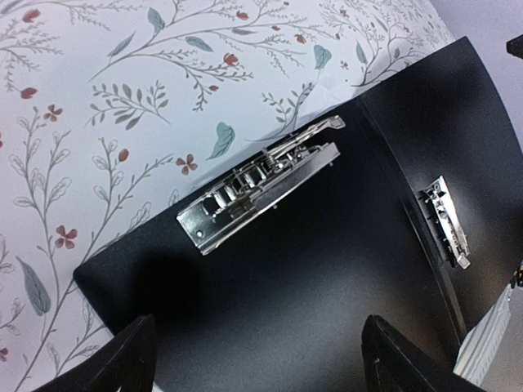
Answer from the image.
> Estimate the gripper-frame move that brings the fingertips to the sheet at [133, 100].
3.1 inches left, then 2.8 inches up, then 4.0 inches forward
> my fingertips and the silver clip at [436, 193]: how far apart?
8.8 inches
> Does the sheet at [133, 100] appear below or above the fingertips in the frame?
above
